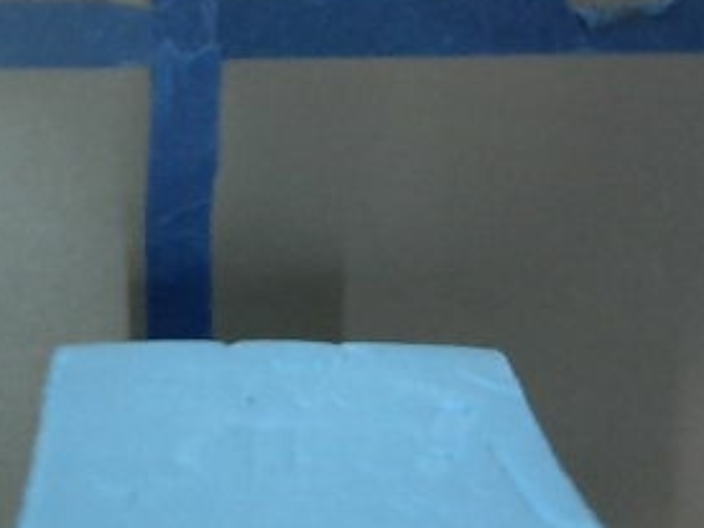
### How far away from the viewer does the point at (x=687, y=161) sit?
A: 0.110 m B: 0.183 m
B

### Which would the camera see as farther away: the point at (x=161, y=460) or the point at (x=496, y=59)?
A: the point at (x=161, y=460) B: the point at (x=496, y=59)
B

### Compute the depth of the point at (x=677, y=230) in camera coordinates.
A: 0.122 m B: 0.186 m
B

